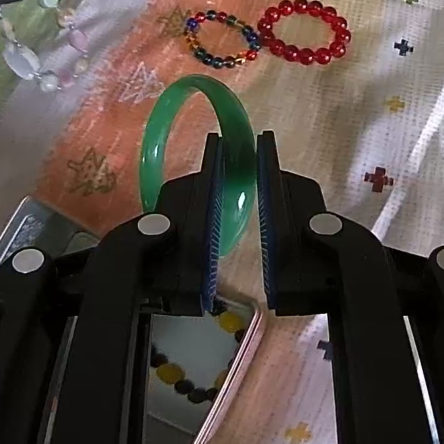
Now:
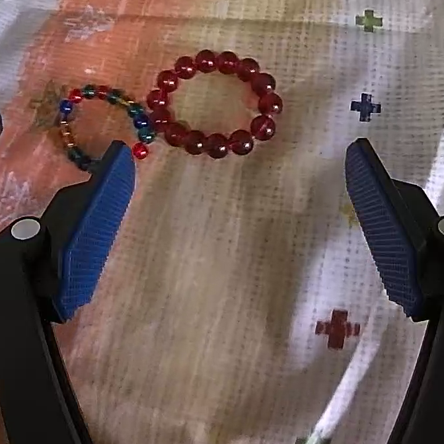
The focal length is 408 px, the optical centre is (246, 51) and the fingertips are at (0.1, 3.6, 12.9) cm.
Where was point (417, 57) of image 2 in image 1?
[438, 24]
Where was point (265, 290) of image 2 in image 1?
[331, 149]
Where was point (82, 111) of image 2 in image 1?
[204, 27]
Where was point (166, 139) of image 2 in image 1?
[270, 49]
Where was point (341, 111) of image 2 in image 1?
[387, 47]
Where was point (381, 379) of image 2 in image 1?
[406, 219]
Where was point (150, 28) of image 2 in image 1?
out of view
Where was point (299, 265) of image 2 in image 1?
[355, 135]
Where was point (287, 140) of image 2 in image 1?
[350, 60]
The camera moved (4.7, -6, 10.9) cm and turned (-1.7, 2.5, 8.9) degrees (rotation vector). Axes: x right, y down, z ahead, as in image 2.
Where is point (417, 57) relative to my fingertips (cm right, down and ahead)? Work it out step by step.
Match in image 1: (438, 24)
Lens distortion: too large to triangulate
Estimated depth ≈ 22.1 cm
Right of the camera ≈ 9.9 cm
Down from the camera ≈ 0.3 cm
Offset = (right, down, depth) - fingertips = (9.9, 0.3, 22.1) - (0.1, 3.6, 12.9) = (9.8, -3.3, 9.2) cm
If I closed now, would that point be between the fingertips? no
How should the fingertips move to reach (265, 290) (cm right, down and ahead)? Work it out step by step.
Match in image 1: (331, 149)
Lens distortion: too large to triangulate
Estimated depth ≈ 16.5 cm
Right of the camera ≈ 0.9 cm
Down from the camera ≈ 11.1 cm
Offset = (right, down, depth) - fingertips = (0.9, 11.1, 16.5) - (0.1, 3.6, 12.9) = (0.8, 7.5, 3.6) cm
If I closed now, would that point be between the fingertips? no
